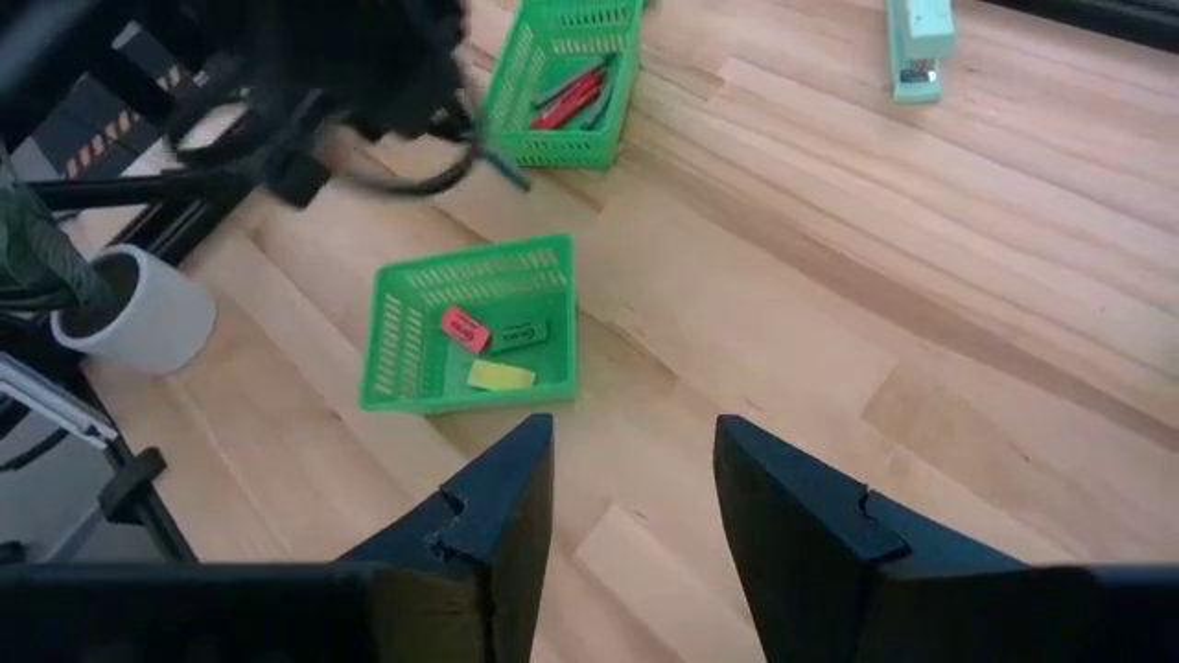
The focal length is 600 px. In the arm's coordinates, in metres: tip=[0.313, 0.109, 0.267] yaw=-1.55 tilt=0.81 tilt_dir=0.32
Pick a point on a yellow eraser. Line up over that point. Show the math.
Yellow eraser: pixel (492, 376)
Where the gripper would land: (739, 544)
Gap right in the image ≈ -0.164 m
Gap up in the image ≈ 0.118 m
Image right, in the arm's axes = (cos(yaw), sin(yaw)) = (cos(-1.55), sin(-1.55)) = (0.021, -1.000)
Image up, in the arm's axes = (-sin(yaw), cos(yaw)) = (1.000, 0.021)
Move = gap right × image right + gap up × image up = -0.164 × (0.021, -1.000) + 0.118 × (1.000, 0.021) = (0.115, 0.166) m
New position = tip + move = (0.313, 0.109) + (0.115, 0.166) = (0.428, 0.275) m
Length of the move = √(0.115² + 0.166²) = 0.202 m
Lined up before moving (within 0.02 m)? 0.202 ≥ 0.02, so no
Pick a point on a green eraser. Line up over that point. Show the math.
Green eraser: pixel (525, 332)
Where the gripper would land: (739, 544)
Gap right in the image ≈ -0.142 m
Gap up in the image ≈ 0.154 m
Image right, in the arm's axes = (cos(yaw), sin(yaw)) = (cos(-1.55), sin(-1.55)) = (0.021, -1.000)
Image up, in the arm's axes = (-sin(yaw), cos(yaw)) = (1.000, 0.021)
Move = gap right × image right + gap up × image up = -0.142 × (0.021, -1.000) + 0.154 × (1.000, 0.021) = (0.151, 0.145) m
New position = tip + move = (0.313, 0.109) + (0.151, 0.145) = (0.464, 0.254) m
Length of the move = √(0.151² + 0.145²) = 0.209 m
Lined up before moving (within 0.02 m)? 0.209 ≥ 0.02, so no
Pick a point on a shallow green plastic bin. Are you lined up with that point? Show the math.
Shallow green plastic bin: pixel (505, 282)
Where the gripper would land: (739, 544)
Gap right in the image ≈ -0.153 m
Gap up in the image ≈ 0.189 m
Image right, in the arm's axes = (cos(yaw), sin(yaw)) = (cos(-1.55), sin(-1.55)) = (0.021, -1.000)
Image up, in the arm's axes = (-sin(yaw), cos(yaw)) = (1.000, 0.021)
Move = gap right × image right + gap up × image up = -0.153 × (0.021, -1.000) + 0.189 × (1.000, 0.021) = (0.186, 0.157) m
New position = tip + move = (0.313, 0.109) + (0.186, 0.157) = (0.499, 0.266) m
Length of the move = √(0.186² + 0.157²) = 0.243 m
Lined up (within 0.02 m)? 0.243 ≥ 0.02, so no
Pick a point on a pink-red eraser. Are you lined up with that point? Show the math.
Pink-red eraser: pixel (465, 330)
Where the gripper would land: (739, 544)
Gap right in the image ≈ -0.190 m
Gap up in the image ≈ 0.158 m
Image right, in the arm's axes = (cos(yaw), sin(yaw)) = (cos(-1.55), sin(-1.55)) = (0.021, -1.000)
Image up, in the arm's axes = (-sin(yaw), cos(yaw)) = (1.000, 0.021)
Move = gap right × image right + gap up × image up = -0.190 × (0.021, -1.000) + 0.158 × (1.000, 0.021) = (0.154, 0.193) m
New position = tip + move = (0.313, 0.109) + (0.154, 0.193) = (0.467, 0.302) m
Length of the move = √(0.154² + 0.193²) = 0.247 m
Lined up (within 0.02 m)? 0.247 ≥ 0.02, so no
